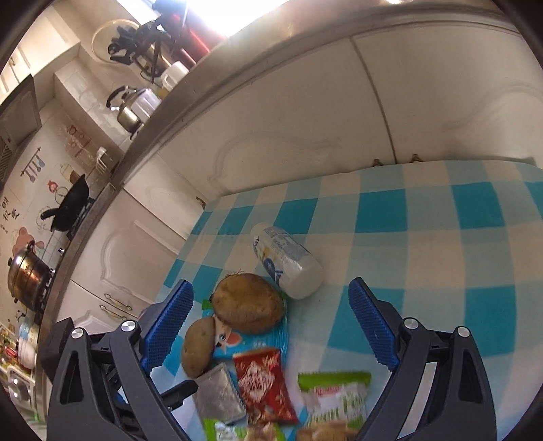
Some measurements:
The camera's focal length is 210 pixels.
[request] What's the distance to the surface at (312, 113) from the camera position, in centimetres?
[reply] The camera is 21.8 cm from the surface at (312, 113).
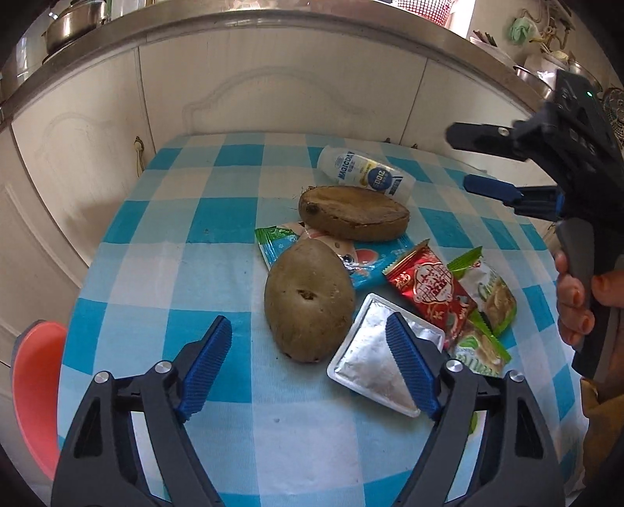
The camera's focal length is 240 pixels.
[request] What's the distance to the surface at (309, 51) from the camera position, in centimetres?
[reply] The camera is 22.2 cm from the surface at (309, 51).
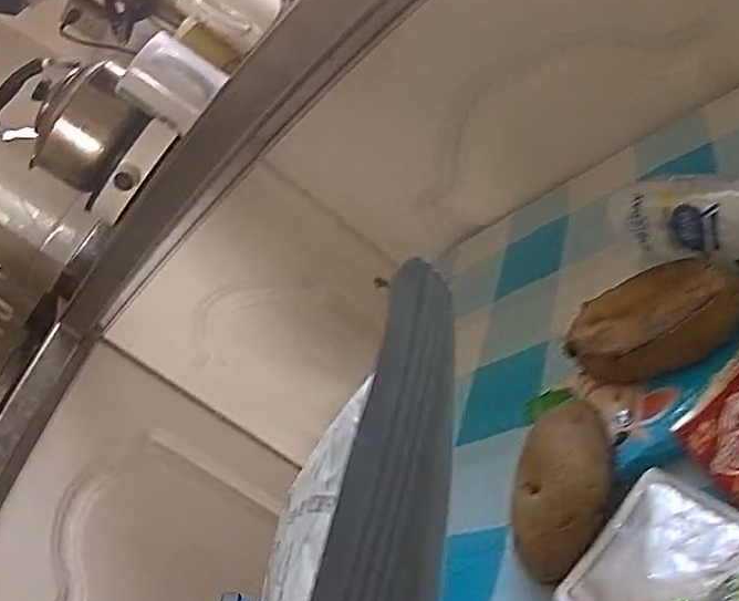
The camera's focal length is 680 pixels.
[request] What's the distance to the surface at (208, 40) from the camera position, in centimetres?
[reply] The camera is 69.9 cm from the surface at (208, 40).
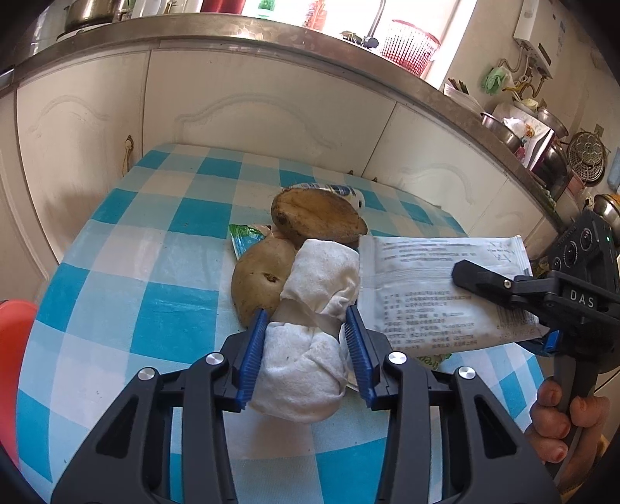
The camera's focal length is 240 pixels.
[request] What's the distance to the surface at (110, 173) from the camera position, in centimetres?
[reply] The camera is 32.2 cm from the surface at (110, 173).
